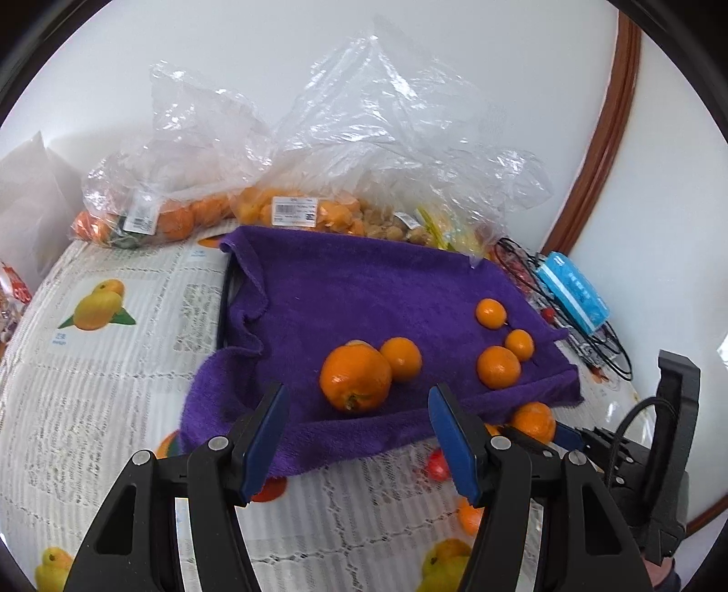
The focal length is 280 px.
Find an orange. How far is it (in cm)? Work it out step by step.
Pixel: (355, 379)
Edges: (319, 378), (391, 378)
Span in pixels = 391 - 319 = 72 px
Actual span: about 4.3 cm
Depth = focal length * actual span / span in pixels = 280 * 4.3 / 72 = 16.7 cm
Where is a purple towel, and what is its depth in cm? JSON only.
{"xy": [312, 293], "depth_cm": 25.6}
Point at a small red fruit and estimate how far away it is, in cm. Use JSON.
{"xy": [438, 471], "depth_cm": 15.1}
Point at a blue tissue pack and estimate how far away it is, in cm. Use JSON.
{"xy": [557, 272], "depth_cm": 39.5}
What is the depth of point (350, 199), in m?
0.327
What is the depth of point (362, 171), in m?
0.293
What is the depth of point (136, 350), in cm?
15.8
